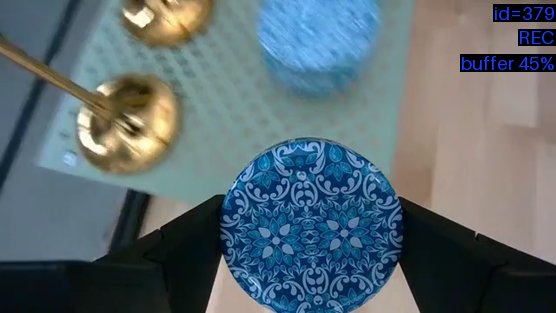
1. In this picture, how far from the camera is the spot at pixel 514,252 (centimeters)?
6.3
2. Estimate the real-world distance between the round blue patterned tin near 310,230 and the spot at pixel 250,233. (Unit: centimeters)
2.0
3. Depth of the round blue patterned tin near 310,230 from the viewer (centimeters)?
9.2
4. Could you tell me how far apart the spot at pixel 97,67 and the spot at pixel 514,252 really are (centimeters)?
23.8
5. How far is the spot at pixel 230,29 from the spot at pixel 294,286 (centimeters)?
16.5
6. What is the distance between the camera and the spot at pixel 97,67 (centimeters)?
19.3
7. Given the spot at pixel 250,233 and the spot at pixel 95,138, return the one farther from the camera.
spot at pixel 95,138
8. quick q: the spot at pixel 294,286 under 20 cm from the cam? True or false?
true
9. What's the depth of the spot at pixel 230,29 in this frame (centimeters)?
18.8
